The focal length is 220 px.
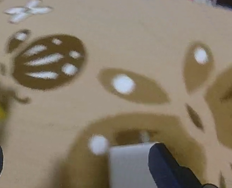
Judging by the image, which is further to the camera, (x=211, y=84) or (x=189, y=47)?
(x=189, y=47)

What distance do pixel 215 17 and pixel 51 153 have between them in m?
0.369

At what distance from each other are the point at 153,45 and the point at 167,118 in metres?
0.125

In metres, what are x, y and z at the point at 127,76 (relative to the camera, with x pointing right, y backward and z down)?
(0.016, -0.287, -0.023)

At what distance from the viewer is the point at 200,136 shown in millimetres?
230

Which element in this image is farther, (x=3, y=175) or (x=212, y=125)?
(x=212, y=125)

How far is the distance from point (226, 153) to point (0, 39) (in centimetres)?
39.5

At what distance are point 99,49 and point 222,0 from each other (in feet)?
4.015

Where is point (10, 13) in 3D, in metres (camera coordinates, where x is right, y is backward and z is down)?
(-0.223, -0.409, -0.176)

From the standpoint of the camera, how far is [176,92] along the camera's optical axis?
0.879 feet

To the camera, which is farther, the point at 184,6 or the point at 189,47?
the point at 184,6

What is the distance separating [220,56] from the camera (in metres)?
0.301

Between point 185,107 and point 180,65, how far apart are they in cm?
6.8

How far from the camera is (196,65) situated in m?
0.291

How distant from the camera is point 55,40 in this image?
0.334m

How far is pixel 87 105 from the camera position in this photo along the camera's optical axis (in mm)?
261

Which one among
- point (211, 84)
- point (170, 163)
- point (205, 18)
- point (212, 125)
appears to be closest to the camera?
point (170, 163)

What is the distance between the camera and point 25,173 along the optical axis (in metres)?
0.211

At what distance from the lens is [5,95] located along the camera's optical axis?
0.900 feet

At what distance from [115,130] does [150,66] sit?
4.20 inches

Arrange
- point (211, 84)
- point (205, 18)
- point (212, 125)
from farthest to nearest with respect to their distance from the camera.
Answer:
point (205, 18) > point (211, 84) > point (212, 125)

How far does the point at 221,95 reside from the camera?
0.852 ft

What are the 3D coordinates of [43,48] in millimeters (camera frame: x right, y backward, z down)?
(-113, -323, -72)
